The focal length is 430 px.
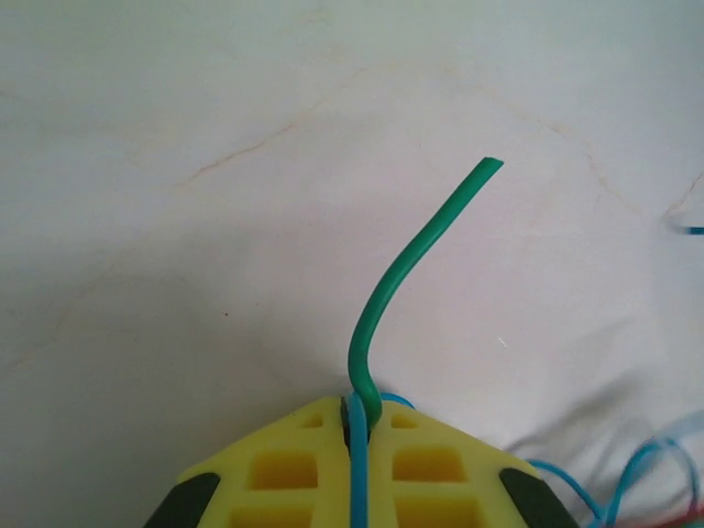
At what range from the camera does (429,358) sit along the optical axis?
0.357ft

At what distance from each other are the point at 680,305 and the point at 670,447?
0.167ft

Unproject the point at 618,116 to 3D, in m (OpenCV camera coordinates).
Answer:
(0.098, -0.054, 0.157)

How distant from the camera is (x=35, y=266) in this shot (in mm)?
75

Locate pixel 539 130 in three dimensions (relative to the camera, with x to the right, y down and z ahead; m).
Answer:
(0.060, -0.042, 0.137)

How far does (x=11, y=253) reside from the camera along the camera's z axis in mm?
74

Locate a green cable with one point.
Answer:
[398, 268]

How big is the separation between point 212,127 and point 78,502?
7.5cm

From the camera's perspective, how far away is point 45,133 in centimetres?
7.8

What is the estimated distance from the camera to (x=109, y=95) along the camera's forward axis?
0.275 ft

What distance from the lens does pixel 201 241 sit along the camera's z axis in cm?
8.8

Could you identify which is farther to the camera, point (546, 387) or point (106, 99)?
point (546, 387)

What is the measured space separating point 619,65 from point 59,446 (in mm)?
205

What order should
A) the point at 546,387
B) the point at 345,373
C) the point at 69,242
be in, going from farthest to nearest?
the point at 546,387 > the point at 345,373 > the point at 69,242

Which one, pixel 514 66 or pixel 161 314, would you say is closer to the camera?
pixel 161 314

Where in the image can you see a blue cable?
[359, 468]

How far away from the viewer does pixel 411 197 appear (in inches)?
4.42

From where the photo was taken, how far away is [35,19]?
0.262 feet

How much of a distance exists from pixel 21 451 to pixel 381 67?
0.367 feet
